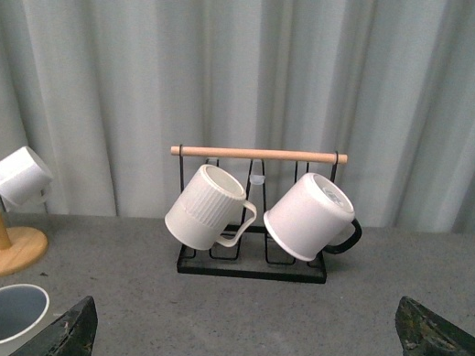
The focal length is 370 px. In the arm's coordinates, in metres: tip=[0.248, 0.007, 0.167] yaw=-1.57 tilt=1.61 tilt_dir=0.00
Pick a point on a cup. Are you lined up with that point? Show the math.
Cup: at (211, 200)
Spot straight below the gripper: below the image
Gap right in the image ≈ -0.009 m
Gap up in the image ≈ 0.357 m
Image right, in the arm's axes = (cos(yaw), sin(yaw)) = (cos(-1.57), sin(-1.57)) = (0.001, -1.000)
Image up, in the arm's axes = (-sin(yaw), cos(yaw)) = (1.000, 0.001)
Move = gap right * image right + gap up * image up = -0.009 * (0.001, -1.000) + 0.357 * (1.000, 0.001) = (0.357, 0.009) m
Goal = tip + move = (0.248, 0.007) + (0.357, 0.009) = (0.605, 0.016) m
Length of the move = sqrt(0.357^2 + 0.009^2) = 0.357 m
Lined up (within 0.02 m)? 0.357 >= 0.02, so no
